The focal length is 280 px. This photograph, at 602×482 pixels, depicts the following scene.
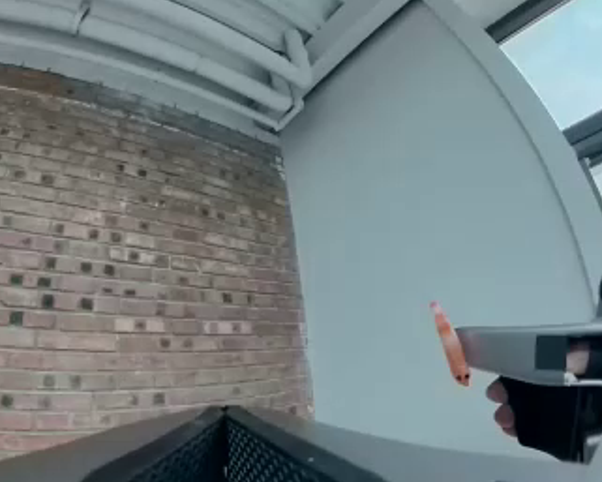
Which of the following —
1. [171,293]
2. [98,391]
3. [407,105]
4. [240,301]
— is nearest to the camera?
[98,391]

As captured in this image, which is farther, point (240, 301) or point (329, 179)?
point (329, 179)

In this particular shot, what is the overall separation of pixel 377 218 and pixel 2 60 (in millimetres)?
1686

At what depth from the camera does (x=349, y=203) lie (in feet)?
4.285

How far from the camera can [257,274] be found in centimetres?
119.8

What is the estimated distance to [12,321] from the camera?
0.480 meters

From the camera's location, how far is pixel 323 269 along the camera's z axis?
1.324 m

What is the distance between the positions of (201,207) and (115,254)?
1.383 feet

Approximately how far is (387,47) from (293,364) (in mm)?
1547

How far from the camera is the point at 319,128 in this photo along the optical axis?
150.8 centimetres

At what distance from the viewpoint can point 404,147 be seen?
1181 millimetres

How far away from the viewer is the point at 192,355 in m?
0.850

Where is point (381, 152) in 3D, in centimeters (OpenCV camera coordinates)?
(35.3, -37.7, 124.2)

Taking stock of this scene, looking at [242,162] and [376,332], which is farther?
[242,162]

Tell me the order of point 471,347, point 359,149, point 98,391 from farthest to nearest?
point 359,149 > point 98,391 > point 471,347

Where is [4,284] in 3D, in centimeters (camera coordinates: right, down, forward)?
(-79.1, 10.1, 49.4)

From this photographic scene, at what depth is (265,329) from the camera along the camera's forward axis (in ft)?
3.687

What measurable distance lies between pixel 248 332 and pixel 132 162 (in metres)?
0.811

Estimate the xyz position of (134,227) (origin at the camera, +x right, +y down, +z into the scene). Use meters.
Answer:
(-0.564, -0.056, 0.858)

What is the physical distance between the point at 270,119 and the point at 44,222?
1.140 meters

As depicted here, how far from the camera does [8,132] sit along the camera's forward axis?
2.005 ft

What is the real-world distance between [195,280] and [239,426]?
37.50 inches

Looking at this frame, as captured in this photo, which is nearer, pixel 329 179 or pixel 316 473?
pixel 316 473
